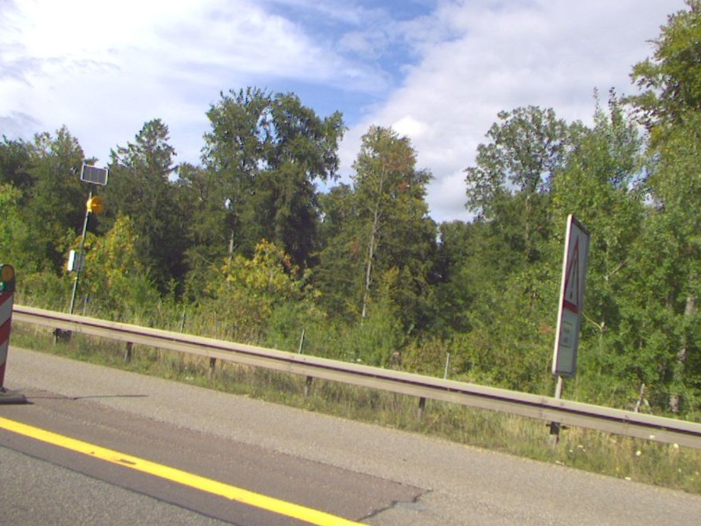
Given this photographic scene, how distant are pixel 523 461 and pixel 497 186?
61292mm

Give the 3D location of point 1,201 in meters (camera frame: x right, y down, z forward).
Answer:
(-24.89, -4.24, 54.21)

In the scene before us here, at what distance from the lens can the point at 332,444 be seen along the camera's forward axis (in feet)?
28.1

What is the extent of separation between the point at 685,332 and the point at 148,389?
607 inches

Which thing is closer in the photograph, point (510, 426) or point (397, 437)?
point (397, 437)

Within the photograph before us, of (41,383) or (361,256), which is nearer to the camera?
(41,383)

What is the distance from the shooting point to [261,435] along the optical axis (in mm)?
8648

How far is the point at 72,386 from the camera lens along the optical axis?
33.9ft

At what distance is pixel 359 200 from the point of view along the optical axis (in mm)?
66849

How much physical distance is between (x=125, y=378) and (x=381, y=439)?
4699 mm

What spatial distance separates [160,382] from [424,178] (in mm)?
66152

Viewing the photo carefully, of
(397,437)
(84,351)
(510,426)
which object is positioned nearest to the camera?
(397,437)

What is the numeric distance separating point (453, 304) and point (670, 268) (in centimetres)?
5183

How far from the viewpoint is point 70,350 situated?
14.4m

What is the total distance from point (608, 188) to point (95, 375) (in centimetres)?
1594

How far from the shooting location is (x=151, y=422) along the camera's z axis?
8.44 meters

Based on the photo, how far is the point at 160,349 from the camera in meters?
14.3

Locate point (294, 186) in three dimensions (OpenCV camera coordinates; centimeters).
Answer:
(-528, -669, 7060)

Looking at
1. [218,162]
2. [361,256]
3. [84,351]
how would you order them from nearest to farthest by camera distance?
[84,351] → [361,256] → [218,162]

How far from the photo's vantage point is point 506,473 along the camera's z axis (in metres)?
8.38

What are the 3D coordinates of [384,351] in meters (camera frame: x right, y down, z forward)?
(1.01, 2.56, 23.14)

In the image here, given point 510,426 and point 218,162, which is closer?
point 510,426

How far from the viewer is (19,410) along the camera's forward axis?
804cm
